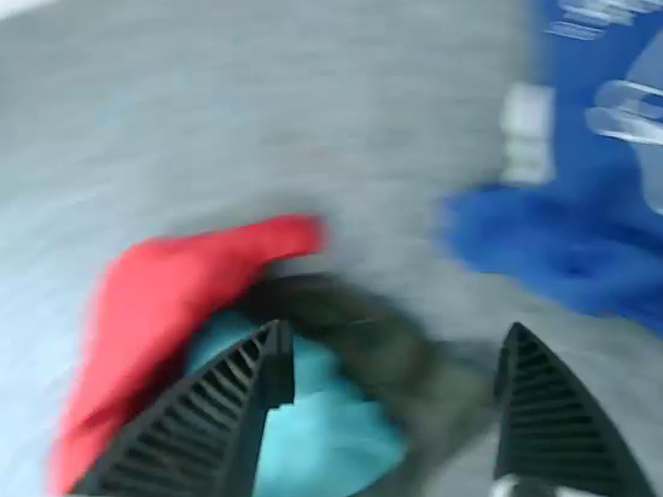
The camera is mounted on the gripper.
[request] Does the dark shirt located at x=418, y=369 sit beyond the 46 centimeters mark from the camera?
[reply] Nope
[request] What's the distance to the teal shirt located at x=333, y=425 from the camera position? Answer in centimeters. Roughly is fine. Number only.
[reply] 24
[request] How far does the red shirt located at x=172, y=292 lie from the point of view of this shot? Answer in centimeters. Roughly is fine. Number only.
[reply] 29
[request] Distance from camera: which is greater, the surface at x=244, y=74 or the surface at x=597, y=308?
[reply] surface at x=244, y=74
[request] camera to the surface at x=295, y=198 distance pls
Answer in centimeters. Roughly is fine. Number only.
[reply] 35
